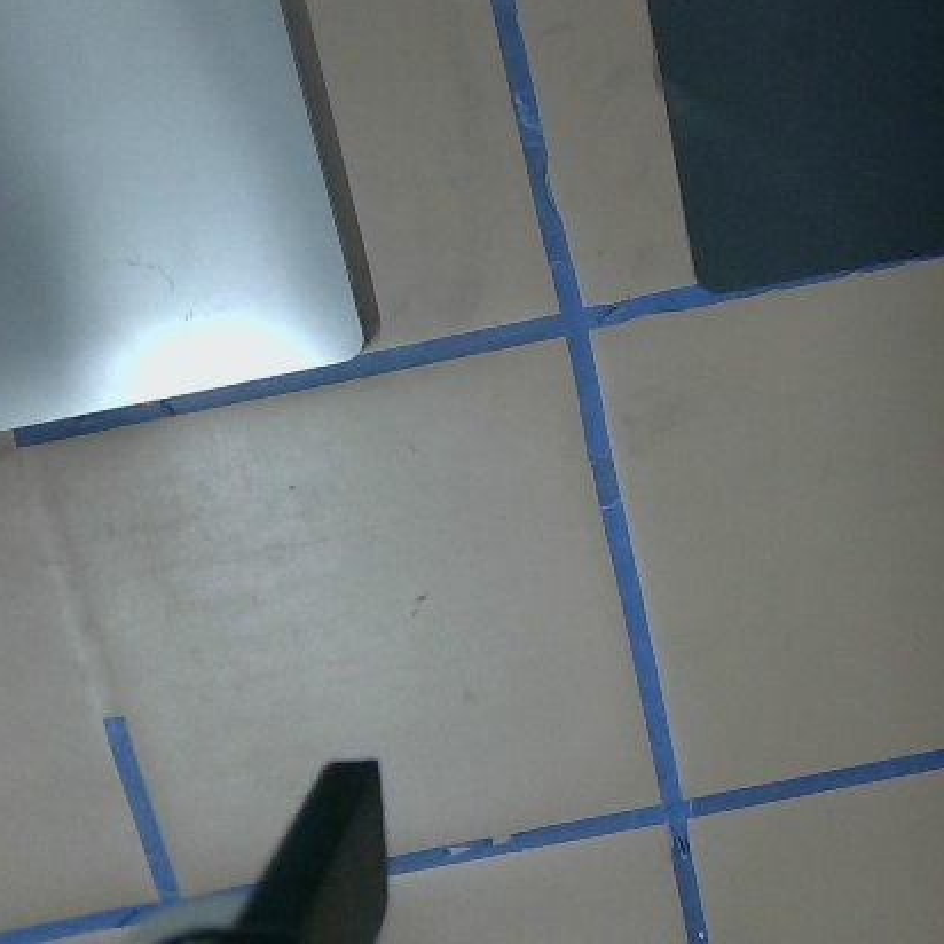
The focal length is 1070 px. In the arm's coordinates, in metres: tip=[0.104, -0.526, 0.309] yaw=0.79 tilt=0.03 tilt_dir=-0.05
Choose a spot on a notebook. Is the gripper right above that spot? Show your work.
Notebook: pixel (90, 166)
Going straight down, the gripper lands at: (637, 433)
Offset right in the image ≈ -0.220 m
Offset up in the image ≈ 0.120 m
Image right, in the arm's axes = (cos(yaw), sin(yaw)) = (cos(0.79), sin(0.79)) = (0.704, 0.710)
Image up, in the arm's axes = (-sin(yaw), cos(yaw)) = (-0.710, 0.704)
Move = offset right × image right + offset up × image up = -0.220 × (0.704, 0.710) + 0.120 × (-0.710, 0.704) = (-0.240, -0.072) m
Goal = tip + move = (0.104, -0.526) + (-0.240, -0.072) = (-0.136, -0.598) m
Length of the move = √((-0.240)² + (-0.072)²) = 0.251 m
Lined up (within 0.02 m)? 0.251 ≥ 0.02, so no
